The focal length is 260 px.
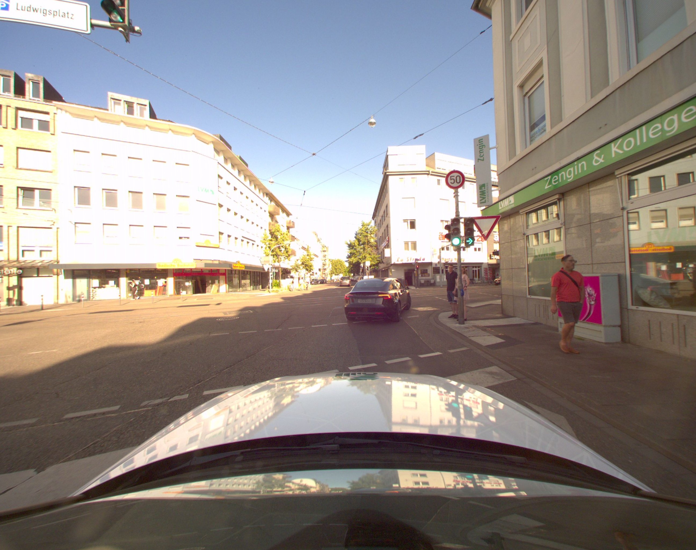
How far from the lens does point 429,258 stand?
36731 millimetres

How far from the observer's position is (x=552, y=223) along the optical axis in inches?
262

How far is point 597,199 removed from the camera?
541cm

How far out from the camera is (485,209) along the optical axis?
360 inches

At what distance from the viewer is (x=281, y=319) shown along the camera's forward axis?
922cm

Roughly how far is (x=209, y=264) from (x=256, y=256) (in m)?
13.7

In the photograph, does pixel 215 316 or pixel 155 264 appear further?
pixel 155 264

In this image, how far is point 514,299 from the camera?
8285 millimetres

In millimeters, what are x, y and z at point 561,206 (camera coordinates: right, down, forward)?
(5079, -1595, 6336)

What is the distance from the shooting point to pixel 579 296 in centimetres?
468

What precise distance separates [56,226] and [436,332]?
3102 cm

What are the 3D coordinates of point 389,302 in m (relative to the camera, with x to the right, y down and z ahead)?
(1.13, 0.88, 8.02)

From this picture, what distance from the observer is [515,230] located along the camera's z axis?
26.7 ft

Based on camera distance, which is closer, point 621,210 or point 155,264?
point 621,210

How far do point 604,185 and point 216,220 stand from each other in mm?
29616

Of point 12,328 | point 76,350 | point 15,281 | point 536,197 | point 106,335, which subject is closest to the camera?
point 76,350

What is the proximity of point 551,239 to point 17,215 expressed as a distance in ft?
115

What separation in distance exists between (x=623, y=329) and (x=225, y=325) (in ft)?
32.0

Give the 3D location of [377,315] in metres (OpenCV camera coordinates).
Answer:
(0.74, 1.26, 7.88)

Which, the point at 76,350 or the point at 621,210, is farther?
the point at 76,350

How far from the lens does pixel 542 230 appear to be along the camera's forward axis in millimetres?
7054

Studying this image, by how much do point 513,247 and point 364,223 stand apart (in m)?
32.5

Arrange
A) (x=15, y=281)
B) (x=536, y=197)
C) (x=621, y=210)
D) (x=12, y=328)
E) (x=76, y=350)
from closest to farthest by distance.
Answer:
(x=621, y=210) < (x=76, y=350) < (x=536, y=197) < (x=12, y=328) < (x=15, y=281)
